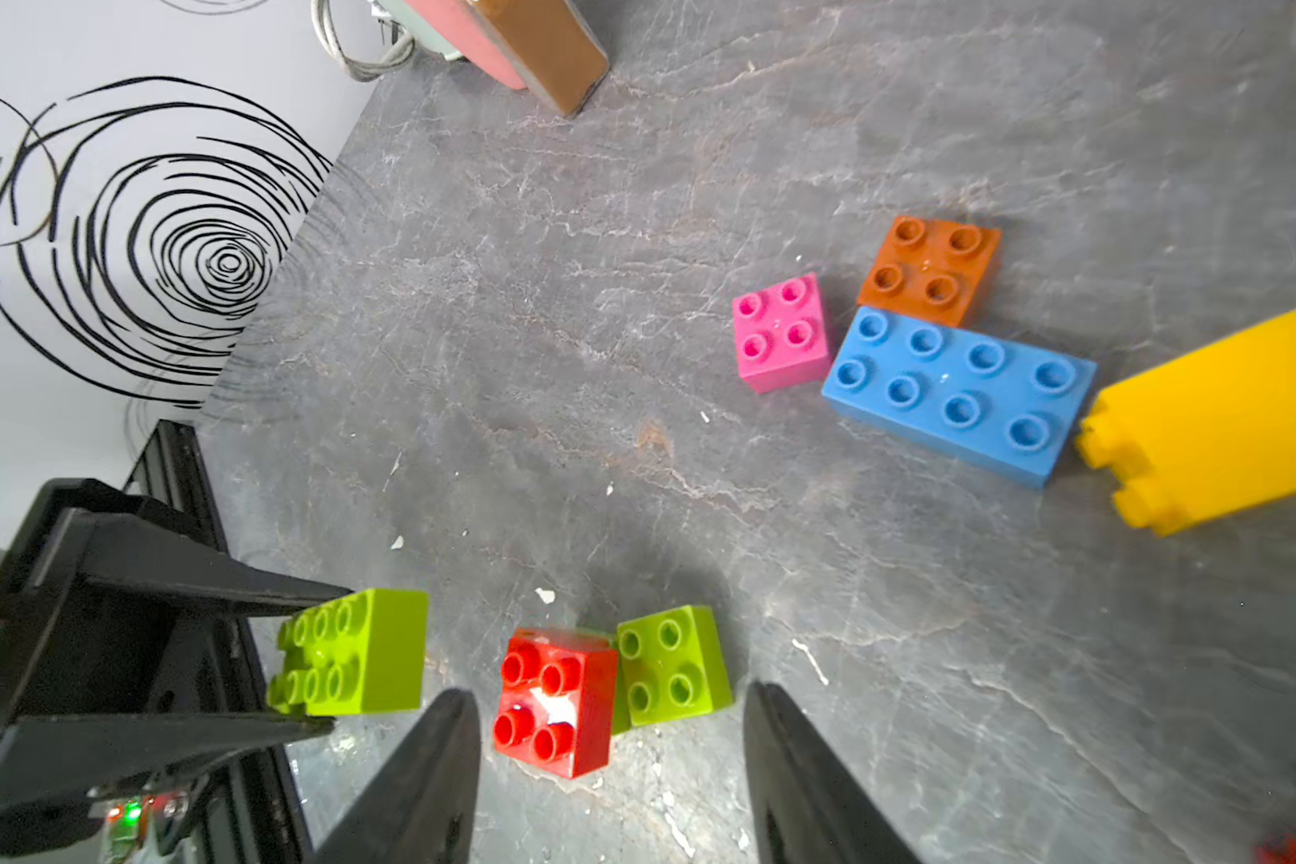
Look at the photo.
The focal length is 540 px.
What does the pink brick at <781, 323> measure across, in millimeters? About 31 millimeters.
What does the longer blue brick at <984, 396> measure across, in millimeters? About 34 millimeters.
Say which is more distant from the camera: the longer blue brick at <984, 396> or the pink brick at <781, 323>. The pink brick.
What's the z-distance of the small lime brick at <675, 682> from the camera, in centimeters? About 17.8 centimeters.
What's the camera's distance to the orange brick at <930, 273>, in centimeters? About 17.1 centimeters.
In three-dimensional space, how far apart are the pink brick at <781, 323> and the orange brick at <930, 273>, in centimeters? About 4.8 centimeters.
